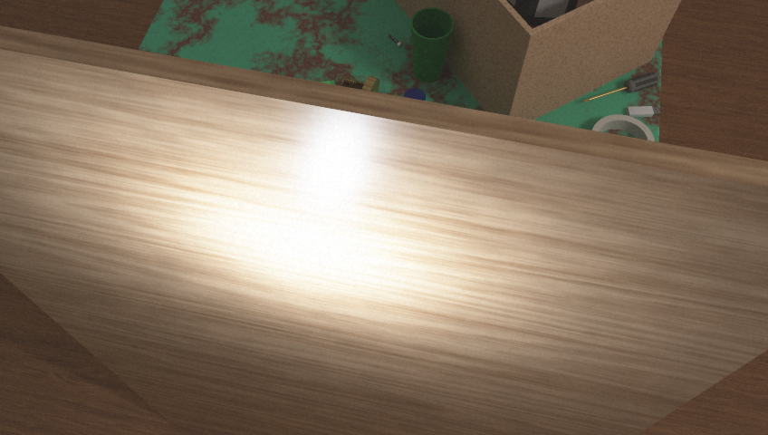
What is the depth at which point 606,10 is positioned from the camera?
96.7 centimetres

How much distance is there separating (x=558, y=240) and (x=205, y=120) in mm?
285

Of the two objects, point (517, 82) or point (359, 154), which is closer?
point (359, 154)

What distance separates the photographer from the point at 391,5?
1239mm

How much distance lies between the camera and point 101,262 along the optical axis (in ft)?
2.710

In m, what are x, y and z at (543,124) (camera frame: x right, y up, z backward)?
(0.105, 0.061, -0.463)

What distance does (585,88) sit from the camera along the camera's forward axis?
1.132 metres

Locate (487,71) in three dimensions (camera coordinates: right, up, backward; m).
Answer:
(0.156, 0.221, -1.062)

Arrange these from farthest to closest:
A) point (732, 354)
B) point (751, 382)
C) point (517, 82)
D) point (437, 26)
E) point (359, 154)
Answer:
point (751, 382)
point (437, 26)
point (517, 82)
point (732, 354)
point (359, 154)

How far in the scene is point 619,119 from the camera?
43.11 inches

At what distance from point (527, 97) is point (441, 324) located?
0.436 m

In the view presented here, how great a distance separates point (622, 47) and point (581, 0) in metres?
0.202

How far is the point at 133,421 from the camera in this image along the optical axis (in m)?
1.709

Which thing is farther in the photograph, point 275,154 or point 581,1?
point 581,1

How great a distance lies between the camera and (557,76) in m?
1.047

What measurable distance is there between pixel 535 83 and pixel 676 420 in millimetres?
1096

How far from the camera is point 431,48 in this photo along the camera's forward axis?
3.523 feet

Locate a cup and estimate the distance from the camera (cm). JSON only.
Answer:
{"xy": [430, 48], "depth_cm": 107.4}
